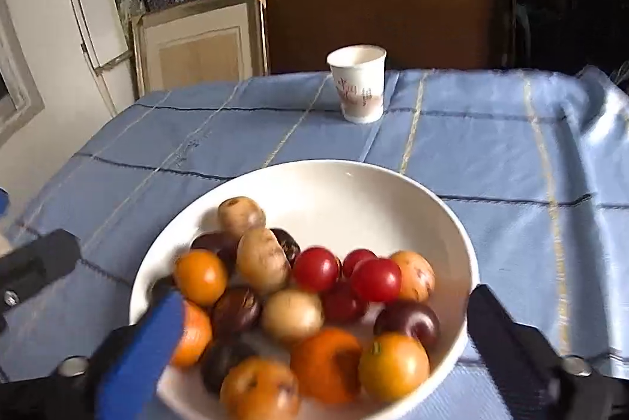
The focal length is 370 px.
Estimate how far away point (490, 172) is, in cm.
35.8
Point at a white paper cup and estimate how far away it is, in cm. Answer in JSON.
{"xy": [357, 83], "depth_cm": 43.2}
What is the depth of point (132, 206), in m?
0.403
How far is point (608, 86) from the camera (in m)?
0.412
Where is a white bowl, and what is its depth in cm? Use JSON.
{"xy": [325, 181], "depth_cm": 34.7}
